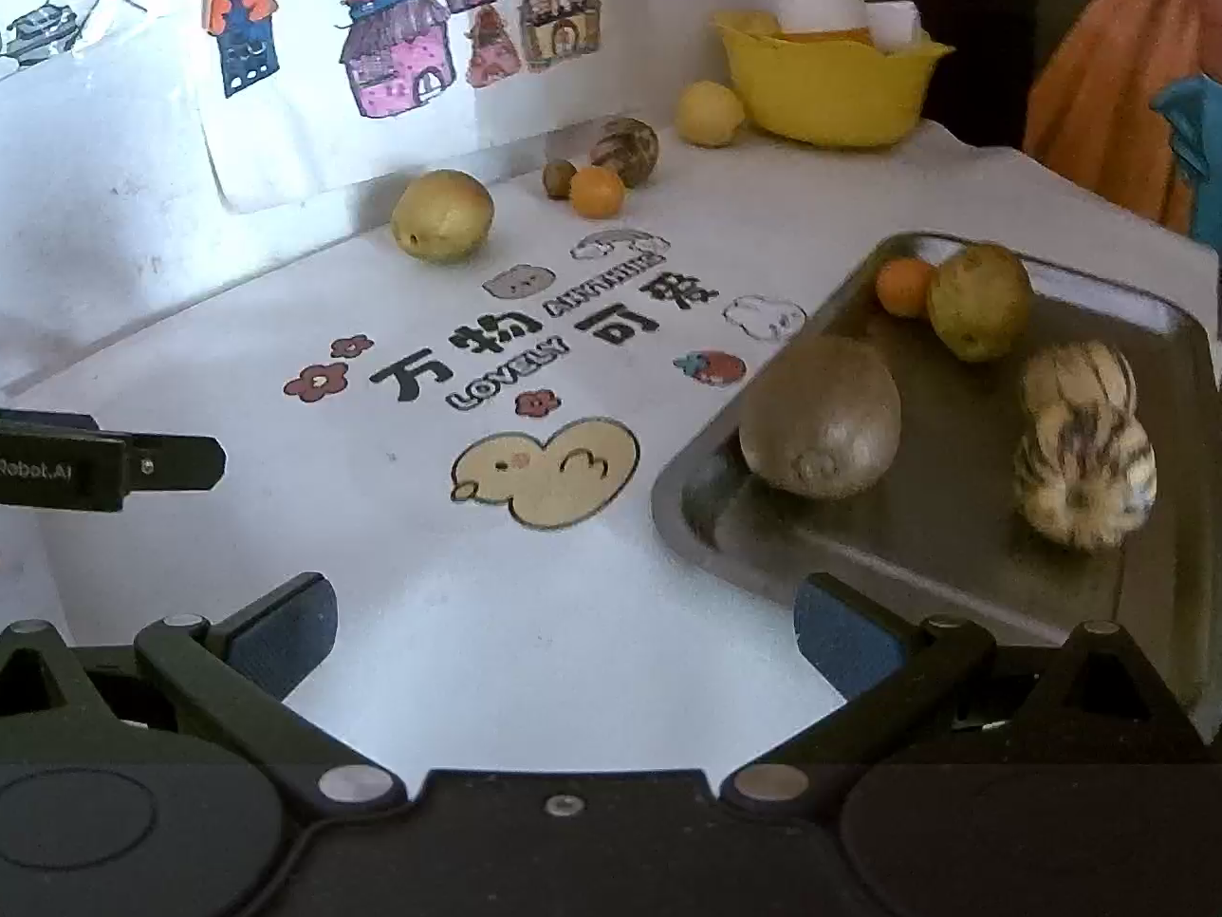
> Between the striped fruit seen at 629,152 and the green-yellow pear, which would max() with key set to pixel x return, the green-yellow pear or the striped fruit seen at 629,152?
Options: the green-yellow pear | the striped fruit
the green-yellow pear
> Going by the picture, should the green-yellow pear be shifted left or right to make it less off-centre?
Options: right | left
left
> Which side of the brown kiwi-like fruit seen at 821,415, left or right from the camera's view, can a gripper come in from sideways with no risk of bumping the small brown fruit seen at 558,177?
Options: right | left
right
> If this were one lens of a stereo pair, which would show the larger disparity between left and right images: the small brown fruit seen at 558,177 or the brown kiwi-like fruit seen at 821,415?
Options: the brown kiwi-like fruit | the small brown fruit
the brown kiwi-like fruit
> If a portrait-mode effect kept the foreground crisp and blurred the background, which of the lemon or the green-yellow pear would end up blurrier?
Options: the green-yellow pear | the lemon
the lemon
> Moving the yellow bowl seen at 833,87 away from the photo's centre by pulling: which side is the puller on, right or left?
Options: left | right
right
